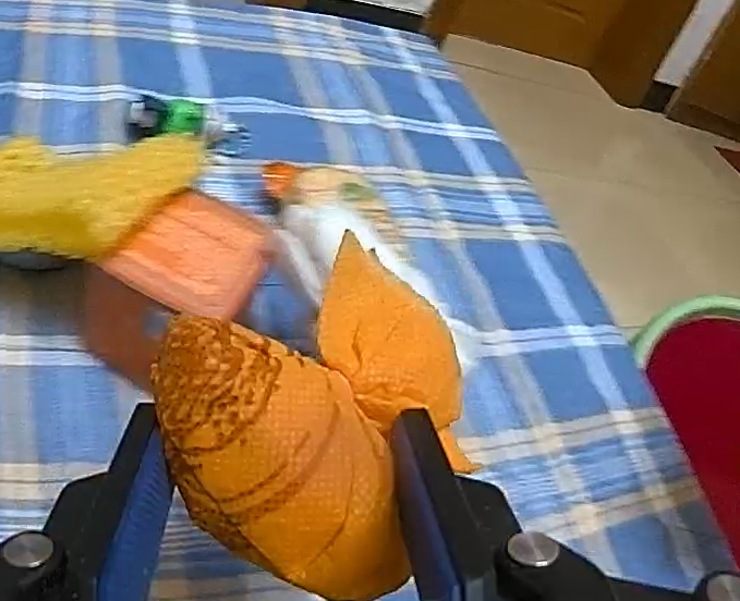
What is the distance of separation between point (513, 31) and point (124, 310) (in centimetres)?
221.1

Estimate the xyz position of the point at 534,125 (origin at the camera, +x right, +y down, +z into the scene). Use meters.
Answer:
(0.472, -0.484, 1.812)

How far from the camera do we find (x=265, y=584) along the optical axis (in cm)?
18.1

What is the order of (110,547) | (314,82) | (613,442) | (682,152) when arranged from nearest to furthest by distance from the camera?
(110,547), (613,442), (314,82), (682,152)

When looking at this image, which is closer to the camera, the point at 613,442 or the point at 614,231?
the point at 613,442

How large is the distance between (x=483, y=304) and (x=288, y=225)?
126 mm

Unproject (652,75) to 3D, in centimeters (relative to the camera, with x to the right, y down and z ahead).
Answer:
(102.7, -77.6, 215.1)

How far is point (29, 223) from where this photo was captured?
6.93 inches

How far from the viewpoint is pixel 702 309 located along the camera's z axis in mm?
405

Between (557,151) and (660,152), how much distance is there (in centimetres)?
58.5

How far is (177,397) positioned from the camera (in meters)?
0.10

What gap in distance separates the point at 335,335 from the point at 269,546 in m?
0.04

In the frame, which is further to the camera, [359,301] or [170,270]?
[170,270]

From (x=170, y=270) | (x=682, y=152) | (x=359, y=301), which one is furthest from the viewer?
(x=682, y=152)

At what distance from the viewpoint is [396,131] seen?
0.37 metres

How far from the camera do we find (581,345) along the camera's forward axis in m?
0.30

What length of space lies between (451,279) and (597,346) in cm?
7.9

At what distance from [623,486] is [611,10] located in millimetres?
2351

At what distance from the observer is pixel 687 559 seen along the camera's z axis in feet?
0.79

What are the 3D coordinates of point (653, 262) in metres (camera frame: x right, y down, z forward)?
(0.703, -0.082, 1.553)

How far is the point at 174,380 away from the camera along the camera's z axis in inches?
4.20

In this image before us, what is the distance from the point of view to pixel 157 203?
19.1 centimetres

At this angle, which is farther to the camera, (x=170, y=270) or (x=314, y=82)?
(x=314, y=82)
